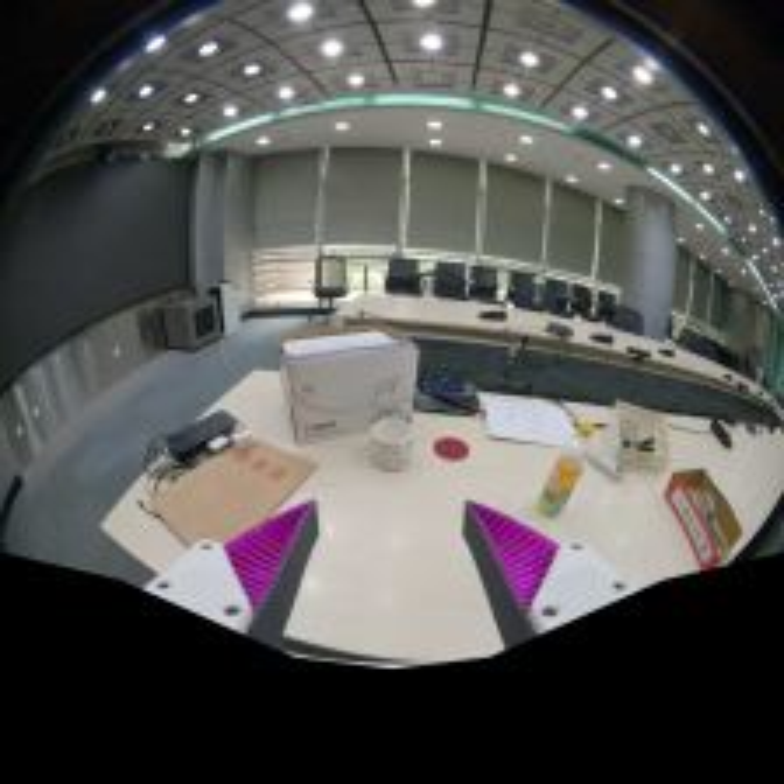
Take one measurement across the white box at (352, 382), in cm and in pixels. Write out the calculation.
True span ≈ 31.9 cm
Edges: (284, 392), (416, 373)
Apparent span = √((416 - 284)² + (392 - 373)²) = 133 px
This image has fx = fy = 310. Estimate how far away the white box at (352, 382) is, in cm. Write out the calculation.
Depth = focal length · true span / apparent span = 310 · 31.9 / 133 = 74.4 cm
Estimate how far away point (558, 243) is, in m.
4.917
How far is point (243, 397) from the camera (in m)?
0.923
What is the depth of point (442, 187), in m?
4.426
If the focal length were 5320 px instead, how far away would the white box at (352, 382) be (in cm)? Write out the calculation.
Depth = focal length · true span / apparent span = 5320 · 31.9 / 133 = 1276.0 cm
